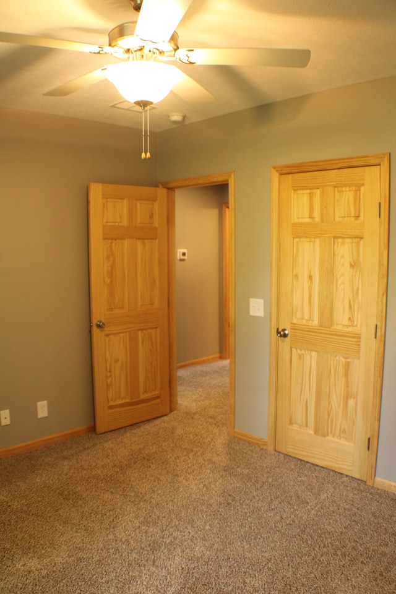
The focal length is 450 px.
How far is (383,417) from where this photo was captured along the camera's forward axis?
2.79 m

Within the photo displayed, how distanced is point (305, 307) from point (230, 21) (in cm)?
182

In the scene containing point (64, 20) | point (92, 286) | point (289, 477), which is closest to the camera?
point (64, 20)

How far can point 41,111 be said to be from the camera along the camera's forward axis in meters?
3.24

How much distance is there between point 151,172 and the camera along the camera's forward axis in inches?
156

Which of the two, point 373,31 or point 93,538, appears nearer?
point 373,31

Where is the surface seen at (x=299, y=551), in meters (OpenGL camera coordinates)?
(0.51, -1.28, -2.26)

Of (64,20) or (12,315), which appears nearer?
(64,20)

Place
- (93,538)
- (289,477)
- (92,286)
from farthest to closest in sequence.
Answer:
(92,286) → (289,477) → (93,538)

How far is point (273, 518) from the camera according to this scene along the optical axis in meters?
2.54

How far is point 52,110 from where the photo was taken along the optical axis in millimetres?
3217

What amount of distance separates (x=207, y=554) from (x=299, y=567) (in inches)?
17.7

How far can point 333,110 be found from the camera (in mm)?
2834

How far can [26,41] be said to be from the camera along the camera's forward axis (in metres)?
1.55

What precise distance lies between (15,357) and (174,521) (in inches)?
64.5

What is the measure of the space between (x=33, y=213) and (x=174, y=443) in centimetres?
203

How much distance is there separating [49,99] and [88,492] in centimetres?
254

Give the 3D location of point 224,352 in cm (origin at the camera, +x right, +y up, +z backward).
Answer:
(36, -74, -597)

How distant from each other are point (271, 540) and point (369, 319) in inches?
55.2

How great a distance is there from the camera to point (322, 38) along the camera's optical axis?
2062 millimetres

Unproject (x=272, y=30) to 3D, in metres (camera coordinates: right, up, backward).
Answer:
(0.33, 1.18, -1.99)

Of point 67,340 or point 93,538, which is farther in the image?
point 67,340

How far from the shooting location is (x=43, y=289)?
3.38 metres
